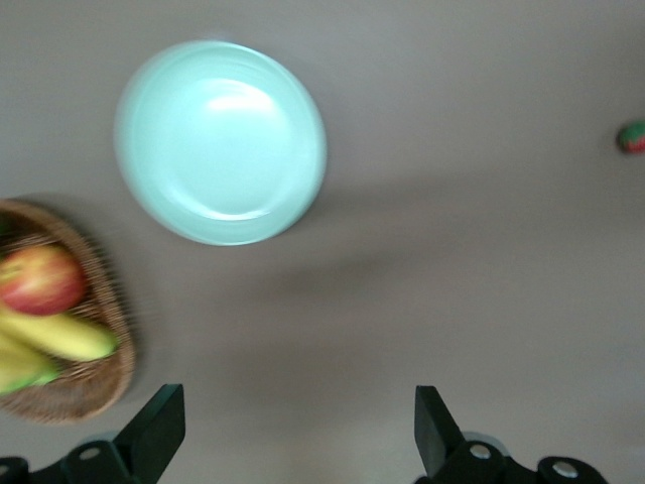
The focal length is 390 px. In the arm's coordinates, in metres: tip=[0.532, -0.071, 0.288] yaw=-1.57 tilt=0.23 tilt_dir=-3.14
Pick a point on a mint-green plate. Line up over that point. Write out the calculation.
Mint-green plate: pixel (220, 131)
Spot straight below the gripper: (315, 221)
Gap right in the picture: about -0.096 m
Gap up in the picture: about 0.099 m
Picture right, in the arm's axes = (cos(yaw), sin(yaw)) = (cos(-1.57), sin(-1.57)) = (0.001, -1.000)
Picture up, in the arm's axes = (-sin(yaw), cos(yaw)) = (1.000, 0.001)
Move = gap right * picture right + gap up * picture up = -0.096 * (0.001, -1.000) + 0.099 * (1.000, 0.001) = (0.099, 0.096) m
Target = tip + move = (0.532, -0.071) + (0.099, 0.096) = (0.631, 0.025) m
Length of the move = sqrt(0.099^2 + 0.096^2) = 0.138 m
Lined up before the move (within 0.02 m)? 0.138 >= 0.02, so no
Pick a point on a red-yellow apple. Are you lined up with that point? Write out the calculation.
Red-yellow apple: pixel (43, 282)
Spot straight below the gripper: (315, 221)
Gap right in the picture: about -0.273 m
Gap up in the picture: about -0.040 m
Picture right, in the arm's axes = (cos(yaw), sin(yaw)) = (cos(-1.57), sin(-1.57)) = (0.001, -1.000)
Picture up, in the arm's axes = (-sin(yaw), cos(yaw)) = (1.000, 0.001)
Move = gap right * picture right + gap up * picture up = -0.273 * (0.001, -1.000) + (-0.040) * (1.000, 0.001) = (-0.040, 0.273) m
Target = tip + move = (0.532, -0.071) + (-0.040, 0.273) = (0.492, 0.202) m
Length of the move = sqrt((-0.040)^2 + 0.273^2) = 0.276 m
Lined up (within 0.02 m)? 0.276 >= 0.02, so no
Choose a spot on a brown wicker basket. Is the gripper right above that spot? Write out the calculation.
Brown wicker basket: pixel (88, 388)
Spot straight below the gripper: (315, 221)
Gap right in the picture: about -0.290 m
Gap up in the picture: about -0.203 m
Picture right, in the arm's axes = (cos(yaw), sin(yaw)) = (cos(-1.57), sin(-1.57)) = (0.001, -1.000)
Picture up, in the arm's axes = (-sin(yaw), cos(yaw)) = (1.000, 0.001)
Move = gap right * picture right + gap up * picture up = -0.290 * (0.001, -1.000) + (-0.203) * (1.000, 0.001) = (-0.203, 0.290) m
Target = tip + move = (0.532, -0.071) + (-0.203, 0.290) = (0.329, 0.219) m
Length of the move = sqrt((-0.203)^2 + 0.290^2) = 0.354 m
Lined up (within 0.02 m)? 0.354 >= 0.02, so no
